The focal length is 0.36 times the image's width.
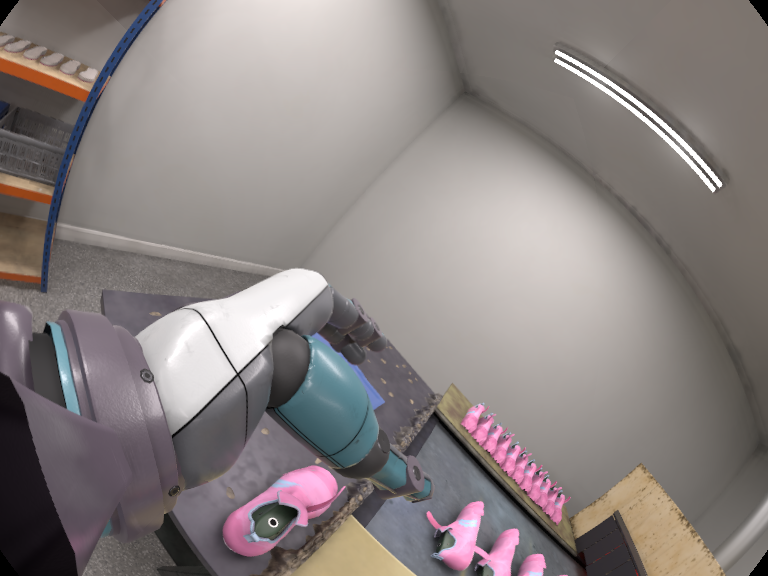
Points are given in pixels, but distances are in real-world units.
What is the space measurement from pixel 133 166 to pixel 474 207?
2.437 m

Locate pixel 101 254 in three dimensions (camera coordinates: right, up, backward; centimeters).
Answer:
(-168.6, 20.0, -105.4)

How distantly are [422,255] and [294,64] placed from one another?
1747mm

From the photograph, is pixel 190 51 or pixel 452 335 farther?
pixel 452 335

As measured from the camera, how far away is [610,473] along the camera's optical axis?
1.477 meters

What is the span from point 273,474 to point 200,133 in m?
1.658

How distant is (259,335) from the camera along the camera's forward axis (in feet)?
0.276

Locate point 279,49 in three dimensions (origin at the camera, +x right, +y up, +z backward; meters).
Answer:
(-0.576, 1.315, -1.072)

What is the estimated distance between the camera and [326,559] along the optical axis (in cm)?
25.1

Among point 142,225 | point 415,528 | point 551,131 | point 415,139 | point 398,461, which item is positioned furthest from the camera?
point 415,139

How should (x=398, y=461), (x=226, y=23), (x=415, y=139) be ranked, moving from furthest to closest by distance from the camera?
(x=415, y=139)
(x=226, y=23)
(x=398, y=461)

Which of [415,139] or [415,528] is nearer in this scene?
[415,528]

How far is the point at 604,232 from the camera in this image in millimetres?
1745

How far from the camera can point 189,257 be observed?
5.618 feet

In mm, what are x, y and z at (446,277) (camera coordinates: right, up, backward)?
(510, 86, -2245)

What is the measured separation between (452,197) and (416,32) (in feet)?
4.665

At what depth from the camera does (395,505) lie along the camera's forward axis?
46.4 centimetres

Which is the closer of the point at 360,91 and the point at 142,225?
the point at 142,225

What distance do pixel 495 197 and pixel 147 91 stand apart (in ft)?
8.179

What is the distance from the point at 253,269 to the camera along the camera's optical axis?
233.2 cm

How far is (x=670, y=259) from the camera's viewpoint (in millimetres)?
1462

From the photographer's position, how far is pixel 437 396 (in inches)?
37.97

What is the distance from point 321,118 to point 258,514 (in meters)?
2.046
